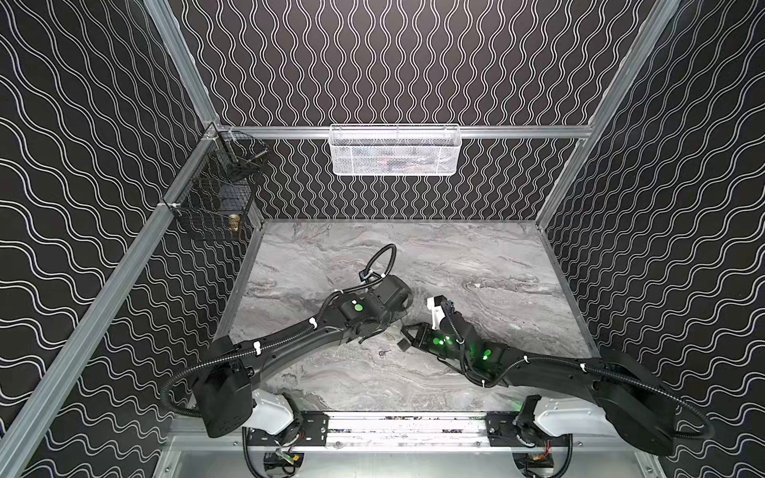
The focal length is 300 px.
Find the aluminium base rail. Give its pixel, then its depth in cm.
(390, 431), 76.9 cm
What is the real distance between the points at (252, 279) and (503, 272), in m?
0.894
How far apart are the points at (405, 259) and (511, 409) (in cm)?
56.6
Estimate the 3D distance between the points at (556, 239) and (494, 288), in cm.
37.8
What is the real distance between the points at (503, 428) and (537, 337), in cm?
29.9
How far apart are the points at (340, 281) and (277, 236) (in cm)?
34.0
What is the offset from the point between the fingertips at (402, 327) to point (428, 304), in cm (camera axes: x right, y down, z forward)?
6.8, -6.9, -3.3
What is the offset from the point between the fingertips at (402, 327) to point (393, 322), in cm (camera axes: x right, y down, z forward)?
-2.6, -3.7, -9.6
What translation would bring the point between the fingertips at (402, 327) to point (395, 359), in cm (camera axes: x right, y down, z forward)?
-1.5, 11.2, 6.3
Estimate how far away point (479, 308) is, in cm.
98.0
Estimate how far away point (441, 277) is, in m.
1.056
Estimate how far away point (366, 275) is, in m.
0.707
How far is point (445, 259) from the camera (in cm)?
110.6
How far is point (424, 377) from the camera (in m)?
0.844
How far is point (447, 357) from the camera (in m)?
0.687
